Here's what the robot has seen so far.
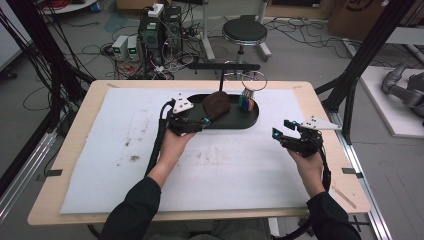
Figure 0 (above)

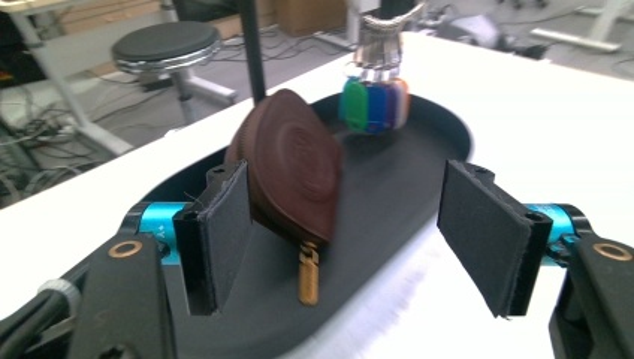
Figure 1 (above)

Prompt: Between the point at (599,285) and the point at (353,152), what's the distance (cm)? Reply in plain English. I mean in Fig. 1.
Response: The distance of the point at (599,285) from the point at (353,152) is about 25.1 centimeters.

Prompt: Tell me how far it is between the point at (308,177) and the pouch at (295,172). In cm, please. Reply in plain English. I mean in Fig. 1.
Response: The vector from the point at (308,177) to the pouch at (295,172) has a length of 1.3 centimeters.

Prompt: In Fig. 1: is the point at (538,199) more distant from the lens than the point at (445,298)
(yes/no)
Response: yes

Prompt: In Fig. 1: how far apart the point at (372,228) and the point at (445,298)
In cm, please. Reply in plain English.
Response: The straight-line distance between the point at (372,228) and the point at (445,298) is 6.6 centimeters.

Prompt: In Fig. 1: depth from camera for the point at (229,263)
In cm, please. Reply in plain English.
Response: The estimated depth of the point at (229,263) from the camera is 8.7 centimeters.

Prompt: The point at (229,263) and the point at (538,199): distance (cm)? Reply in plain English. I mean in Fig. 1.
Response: The real-world distance between the point at (229,263) and the point at (538,199) is approximately 25.5 centimeters.

